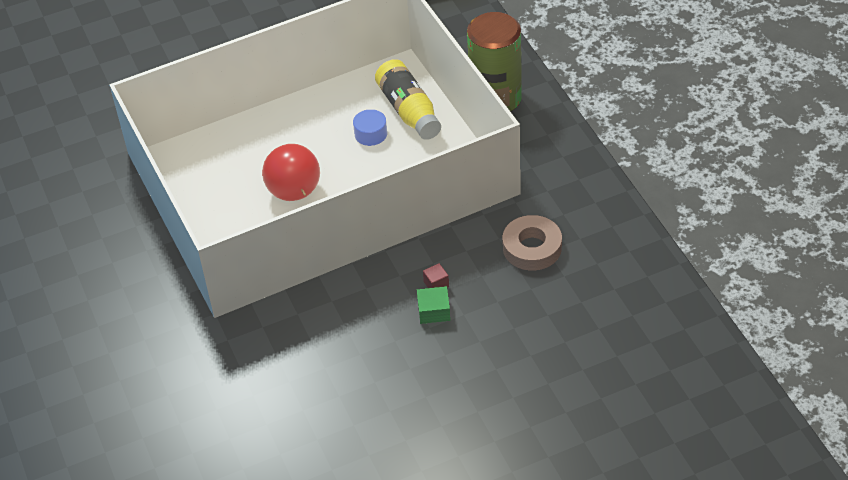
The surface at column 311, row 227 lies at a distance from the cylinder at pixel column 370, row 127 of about 0.8 ft.
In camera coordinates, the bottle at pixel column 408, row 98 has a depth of 6.7 ft.
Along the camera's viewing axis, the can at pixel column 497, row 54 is 6.6 ft out.
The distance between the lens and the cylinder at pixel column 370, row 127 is 6.7 ft.
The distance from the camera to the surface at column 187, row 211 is 6.6 ft.
